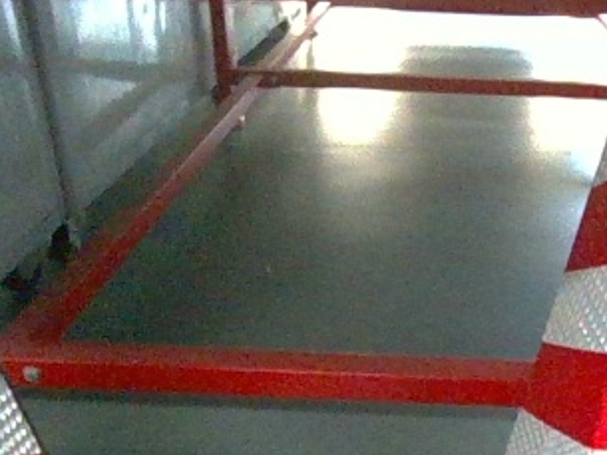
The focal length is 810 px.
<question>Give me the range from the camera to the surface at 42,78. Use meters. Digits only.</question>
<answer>1.322</answer>
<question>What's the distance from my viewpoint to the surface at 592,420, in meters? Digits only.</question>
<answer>0.487</answer>
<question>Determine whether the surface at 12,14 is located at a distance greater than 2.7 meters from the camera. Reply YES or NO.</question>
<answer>NO</answer>
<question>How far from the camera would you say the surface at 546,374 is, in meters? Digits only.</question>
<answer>0.570</answer>
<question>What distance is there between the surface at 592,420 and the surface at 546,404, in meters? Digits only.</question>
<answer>0.080</answer>
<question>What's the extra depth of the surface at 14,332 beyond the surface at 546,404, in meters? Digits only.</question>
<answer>0.412</answer>
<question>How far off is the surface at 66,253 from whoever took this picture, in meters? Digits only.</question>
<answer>1.405</answer>
